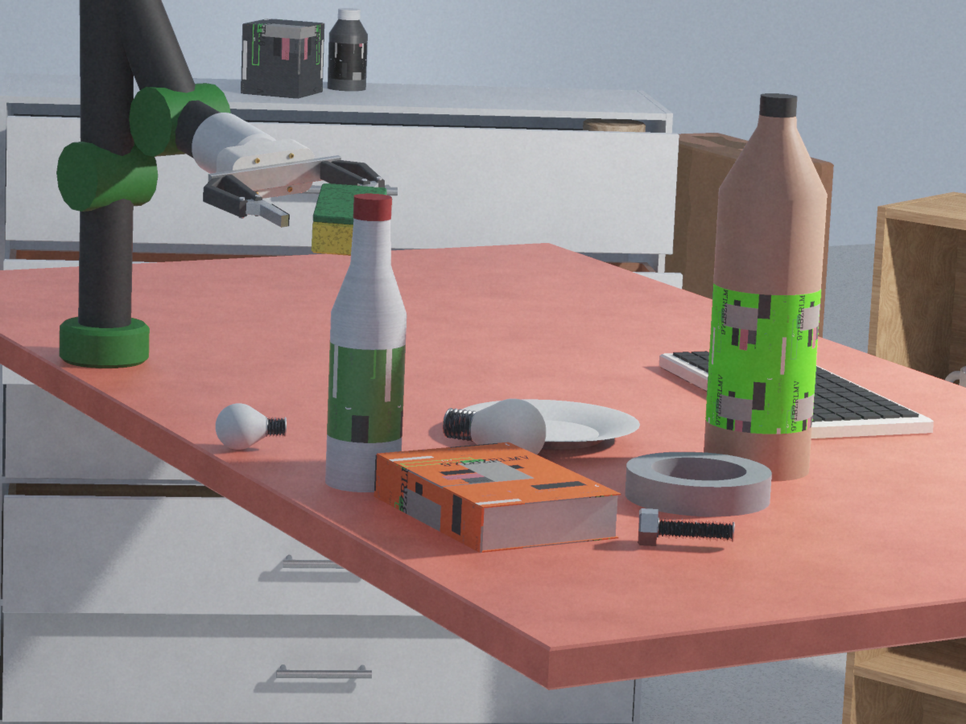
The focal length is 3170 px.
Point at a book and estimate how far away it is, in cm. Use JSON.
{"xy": [496, 496], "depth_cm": 236.2}
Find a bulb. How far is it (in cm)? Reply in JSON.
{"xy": [498, 425], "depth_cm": 258.2}
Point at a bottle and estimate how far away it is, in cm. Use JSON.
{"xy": [766, 298], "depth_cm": 255.6}
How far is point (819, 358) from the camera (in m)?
3.085
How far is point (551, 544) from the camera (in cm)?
236.6
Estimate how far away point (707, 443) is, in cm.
261.3
